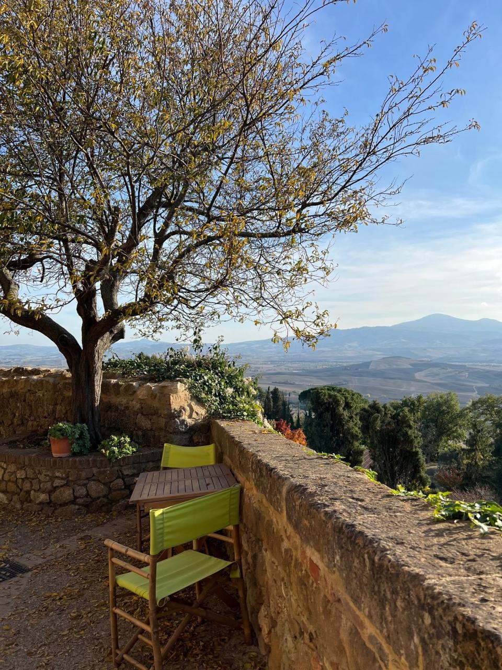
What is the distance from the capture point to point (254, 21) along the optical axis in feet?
15.1

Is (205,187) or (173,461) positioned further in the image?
(205,187)

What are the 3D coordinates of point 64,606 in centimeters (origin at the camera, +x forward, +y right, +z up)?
(335, -140, -204)

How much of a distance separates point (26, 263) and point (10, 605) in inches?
185

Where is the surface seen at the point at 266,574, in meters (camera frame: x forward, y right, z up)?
(2.54, 0.09, -1.37)

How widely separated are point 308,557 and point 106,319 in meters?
4.92

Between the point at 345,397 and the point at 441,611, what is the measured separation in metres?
29.8

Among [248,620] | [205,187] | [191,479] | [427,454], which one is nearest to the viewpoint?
[248,620]

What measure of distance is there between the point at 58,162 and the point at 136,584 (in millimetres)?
4816

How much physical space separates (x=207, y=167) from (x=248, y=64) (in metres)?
1.15

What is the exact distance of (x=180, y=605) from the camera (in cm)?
252

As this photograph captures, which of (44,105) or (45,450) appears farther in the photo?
(45,450)

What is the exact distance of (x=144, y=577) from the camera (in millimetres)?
2408

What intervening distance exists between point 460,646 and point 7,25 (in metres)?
5.66

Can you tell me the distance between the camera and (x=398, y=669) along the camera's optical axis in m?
1.13

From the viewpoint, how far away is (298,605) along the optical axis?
2.00 metres

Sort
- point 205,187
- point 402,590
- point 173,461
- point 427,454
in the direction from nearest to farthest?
point 402,590
point 173,461
point 205,187
point 427,454

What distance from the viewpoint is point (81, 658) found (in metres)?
2.71

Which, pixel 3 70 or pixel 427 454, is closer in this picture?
pixel 3 70

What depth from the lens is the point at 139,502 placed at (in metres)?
3.32

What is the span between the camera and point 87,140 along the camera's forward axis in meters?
4.83

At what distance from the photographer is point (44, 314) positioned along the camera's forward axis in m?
6.16

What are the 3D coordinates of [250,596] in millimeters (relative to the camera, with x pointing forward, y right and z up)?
(2846, -2, -1673)
